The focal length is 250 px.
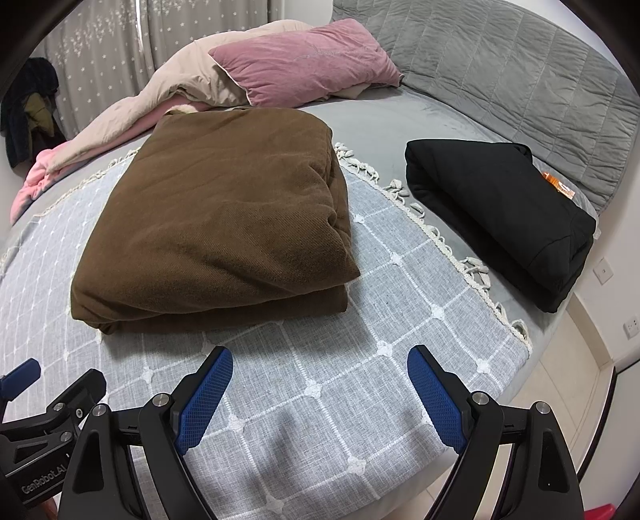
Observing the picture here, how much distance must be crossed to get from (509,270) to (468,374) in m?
0.150

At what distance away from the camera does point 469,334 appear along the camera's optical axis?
200 millimetres

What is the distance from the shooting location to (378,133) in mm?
469

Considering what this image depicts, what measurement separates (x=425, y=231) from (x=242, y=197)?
21.2cm

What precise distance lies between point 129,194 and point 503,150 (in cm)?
53.7

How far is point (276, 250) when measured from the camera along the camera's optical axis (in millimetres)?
139

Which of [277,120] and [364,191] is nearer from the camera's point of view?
[277,120]

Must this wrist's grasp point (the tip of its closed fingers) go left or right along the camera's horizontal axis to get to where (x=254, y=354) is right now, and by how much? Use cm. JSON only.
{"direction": "left", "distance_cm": 5.6}

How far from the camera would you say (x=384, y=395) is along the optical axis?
173 mm

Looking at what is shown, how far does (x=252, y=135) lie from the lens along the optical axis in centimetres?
23.4

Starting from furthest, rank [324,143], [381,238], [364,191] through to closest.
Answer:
[364,191] → [381,238] → [324,143]

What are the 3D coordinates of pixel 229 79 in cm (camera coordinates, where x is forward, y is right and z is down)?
(57.3, -30.8, -67.0)

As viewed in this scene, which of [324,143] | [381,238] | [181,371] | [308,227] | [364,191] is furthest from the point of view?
[364,191]

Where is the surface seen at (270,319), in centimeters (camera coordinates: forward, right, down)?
(20.3, -4.3, 3.4)

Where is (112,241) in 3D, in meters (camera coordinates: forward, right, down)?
(0.178, -0.210, -0.039)

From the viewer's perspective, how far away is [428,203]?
12.28 inches

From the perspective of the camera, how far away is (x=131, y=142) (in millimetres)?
520

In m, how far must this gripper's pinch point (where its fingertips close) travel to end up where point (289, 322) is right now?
0.083

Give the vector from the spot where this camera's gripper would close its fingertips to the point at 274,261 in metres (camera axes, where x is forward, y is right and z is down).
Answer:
(0.010, -0.028, -0.047)

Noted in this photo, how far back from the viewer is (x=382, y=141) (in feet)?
1.437

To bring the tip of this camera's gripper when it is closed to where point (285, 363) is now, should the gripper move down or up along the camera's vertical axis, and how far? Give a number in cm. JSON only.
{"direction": "down", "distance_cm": 3.0}

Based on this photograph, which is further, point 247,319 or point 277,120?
point 277,120

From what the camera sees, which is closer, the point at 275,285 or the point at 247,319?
the point at 275,285

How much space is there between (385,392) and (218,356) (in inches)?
5.19

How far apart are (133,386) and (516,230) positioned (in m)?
0.409

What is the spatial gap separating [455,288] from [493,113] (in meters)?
0.798

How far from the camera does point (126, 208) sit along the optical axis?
0.635 ft
